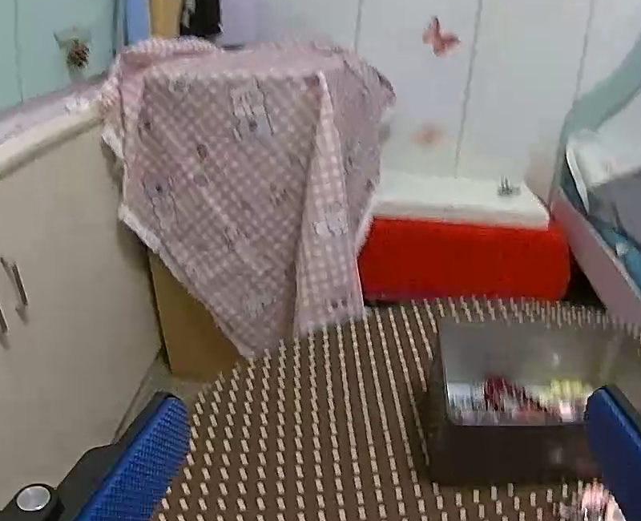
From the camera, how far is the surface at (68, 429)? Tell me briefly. Approximately 33.7 in.
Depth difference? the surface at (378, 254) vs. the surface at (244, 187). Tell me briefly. Looks like 18.7 in.
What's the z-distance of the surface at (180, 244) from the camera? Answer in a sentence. It's about 43.5 in away.
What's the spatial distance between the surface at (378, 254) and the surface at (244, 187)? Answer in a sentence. They're about 23.5 in apart.
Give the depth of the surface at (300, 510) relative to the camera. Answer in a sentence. It's 10.4 in away.
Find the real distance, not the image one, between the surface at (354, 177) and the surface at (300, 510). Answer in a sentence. That's roughly 44.1 in.
